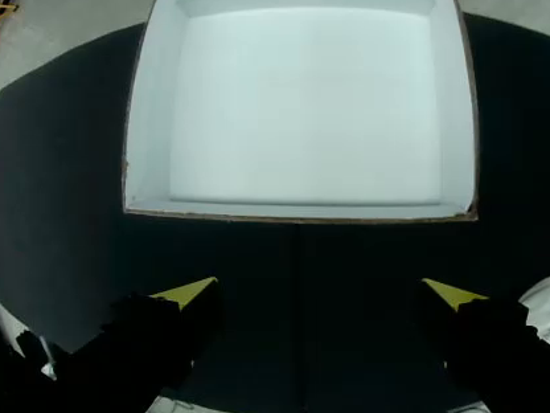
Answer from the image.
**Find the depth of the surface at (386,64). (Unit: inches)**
Its depth is about 12.3 in.

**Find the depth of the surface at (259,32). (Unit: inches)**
Its depth is about 13.3 in.

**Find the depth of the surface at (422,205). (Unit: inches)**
Its depth is about 12.7 in.

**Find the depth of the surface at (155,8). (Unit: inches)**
Its depth is about 10.5 in.

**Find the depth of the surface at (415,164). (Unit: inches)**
Its depth is about 12.6 in.

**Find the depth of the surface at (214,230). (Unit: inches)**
Its depth is about 14.8 in.

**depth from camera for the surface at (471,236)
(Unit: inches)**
The camera is 12.4 in from the surface at (471,236).

